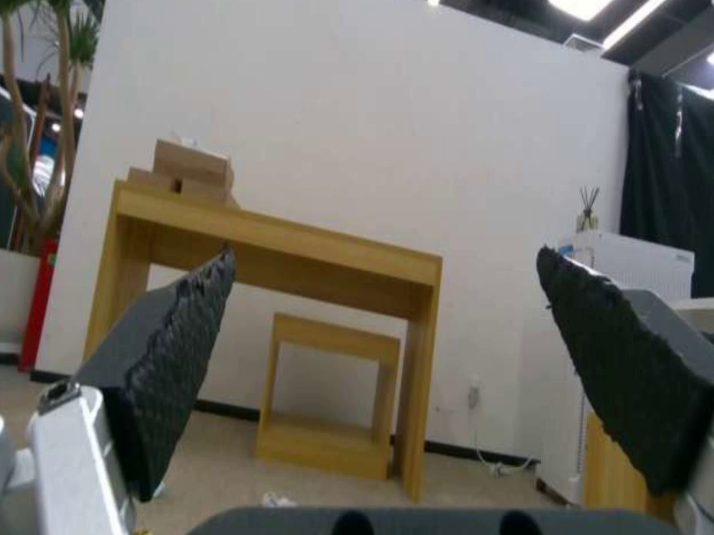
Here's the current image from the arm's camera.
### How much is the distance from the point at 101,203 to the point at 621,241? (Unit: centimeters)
262.7 cm

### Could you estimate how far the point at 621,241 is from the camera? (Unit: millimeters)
1729 mm

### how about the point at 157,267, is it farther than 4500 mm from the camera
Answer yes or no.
no

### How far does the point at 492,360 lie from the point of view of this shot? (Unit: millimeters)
2214 mm

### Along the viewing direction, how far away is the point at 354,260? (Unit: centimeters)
151.4 cm

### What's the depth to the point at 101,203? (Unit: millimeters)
1949 mm

